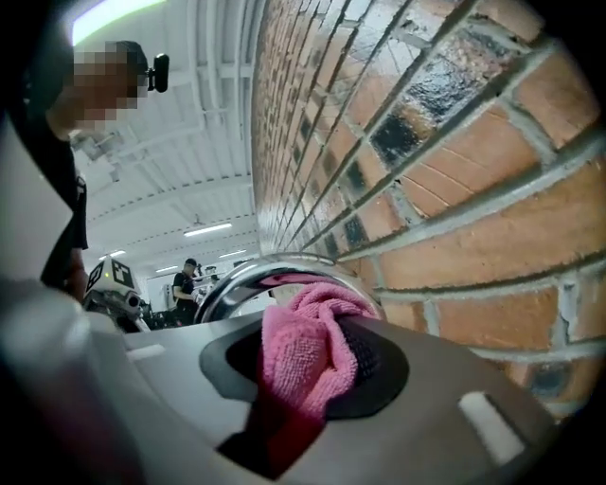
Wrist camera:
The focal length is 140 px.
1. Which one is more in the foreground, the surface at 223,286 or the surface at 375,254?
The surface at 223,286
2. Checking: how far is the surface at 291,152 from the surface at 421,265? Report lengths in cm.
39.9 centimetres
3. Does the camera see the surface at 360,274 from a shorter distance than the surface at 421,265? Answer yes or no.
No
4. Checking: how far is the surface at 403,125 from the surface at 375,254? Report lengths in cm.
15.0 centimetres
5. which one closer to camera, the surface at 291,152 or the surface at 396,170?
The surface at 396,170
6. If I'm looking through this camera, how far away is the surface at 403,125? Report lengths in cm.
9.5 centimetres
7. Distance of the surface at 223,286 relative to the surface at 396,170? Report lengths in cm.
18.7 centimetres
